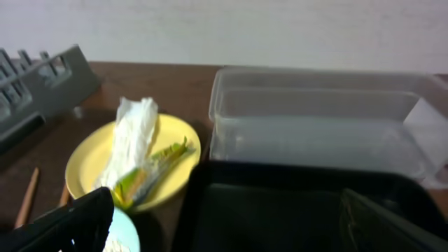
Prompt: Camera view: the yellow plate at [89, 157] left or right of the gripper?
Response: left

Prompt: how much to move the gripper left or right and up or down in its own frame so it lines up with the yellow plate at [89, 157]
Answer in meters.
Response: 0.201 to the left and 0.115 down

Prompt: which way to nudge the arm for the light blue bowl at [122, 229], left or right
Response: left

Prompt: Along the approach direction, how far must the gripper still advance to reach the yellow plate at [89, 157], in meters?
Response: 0.215

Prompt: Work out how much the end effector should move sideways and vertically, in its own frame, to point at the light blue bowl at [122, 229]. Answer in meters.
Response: 0.099 to the left and 0.116 down

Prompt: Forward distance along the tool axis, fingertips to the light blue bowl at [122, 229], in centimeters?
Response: 8.7

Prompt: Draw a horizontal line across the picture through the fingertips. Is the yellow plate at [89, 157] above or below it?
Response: above

